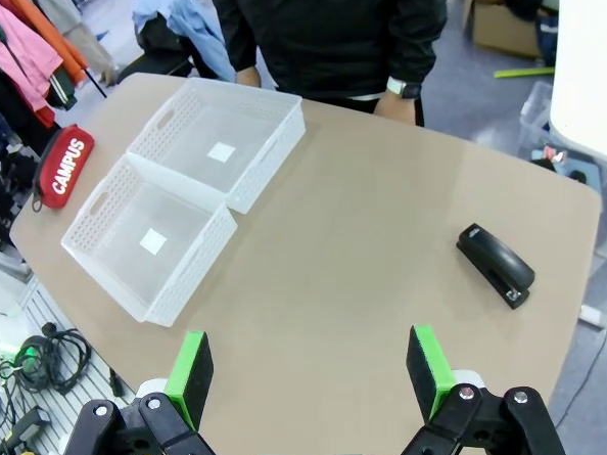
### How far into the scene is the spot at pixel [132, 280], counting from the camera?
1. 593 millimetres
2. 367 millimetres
1. 593 millimetres

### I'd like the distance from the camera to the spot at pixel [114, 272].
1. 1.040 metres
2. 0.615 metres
2. 0.615 metres

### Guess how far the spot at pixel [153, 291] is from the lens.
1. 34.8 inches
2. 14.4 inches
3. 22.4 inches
3. 22.4 inches

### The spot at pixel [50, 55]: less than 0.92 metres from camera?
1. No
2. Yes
1. No

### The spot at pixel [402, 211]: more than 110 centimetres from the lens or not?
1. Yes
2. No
2. No

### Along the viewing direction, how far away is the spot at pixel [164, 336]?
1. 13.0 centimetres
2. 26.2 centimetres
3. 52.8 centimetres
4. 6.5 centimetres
3. 52.8 centimetres

